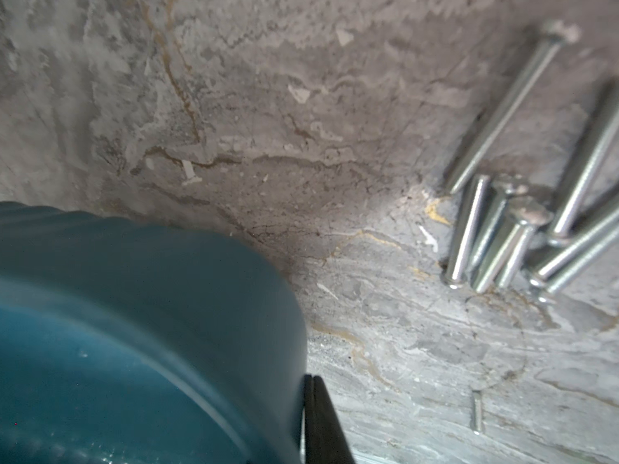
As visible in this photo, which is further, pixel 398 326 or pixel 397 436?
pixel 397 436

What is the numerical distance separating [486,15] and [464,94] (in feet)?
0.054

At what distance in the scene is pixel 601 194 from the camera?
0.083 m

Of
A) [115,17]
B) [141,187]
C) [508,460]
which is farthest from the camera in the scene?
[508,460]

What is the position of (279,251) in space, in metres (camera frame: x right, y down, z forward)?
(-0.015, 0.009, 0.132)

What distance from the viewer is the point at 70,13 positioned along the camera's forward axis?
9.3 cm

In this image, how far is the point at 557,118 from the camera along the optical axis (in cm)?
7.6

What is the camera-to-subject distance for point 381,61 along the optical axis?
0.078 meters

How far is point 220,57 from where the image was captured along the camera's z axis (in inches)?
3.48

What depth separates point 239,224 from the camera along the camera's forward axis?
128 millimetres

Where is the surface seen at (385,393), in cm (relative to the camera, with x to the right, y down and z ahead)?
(4.9, 9.8, 18.2)

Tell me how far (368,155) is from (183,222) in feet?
0.313

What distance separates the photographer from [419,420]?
19.1 centimetres

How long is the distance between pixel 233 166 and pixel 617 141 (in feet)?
0.386

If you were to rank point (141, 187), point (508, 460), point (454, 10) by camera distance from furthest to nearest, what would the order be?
point (508, 460), point (141, 187), point (454, 10)

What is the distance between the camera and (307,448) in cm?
6.3

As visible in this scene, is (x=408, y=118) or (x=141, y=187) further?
(x=141, y=187)

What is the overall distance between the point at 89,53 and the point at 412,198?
12.7 centimetres

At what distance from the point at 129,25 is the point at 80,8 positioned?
0.019 meters

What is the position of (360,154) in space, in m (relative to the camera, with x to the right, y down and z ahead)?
(0.017, -0.025, 0.095)

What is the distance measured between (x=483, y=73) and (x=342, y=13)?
4.0 centimetres

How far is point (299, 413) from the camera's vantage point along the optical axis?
7.6 centimetres
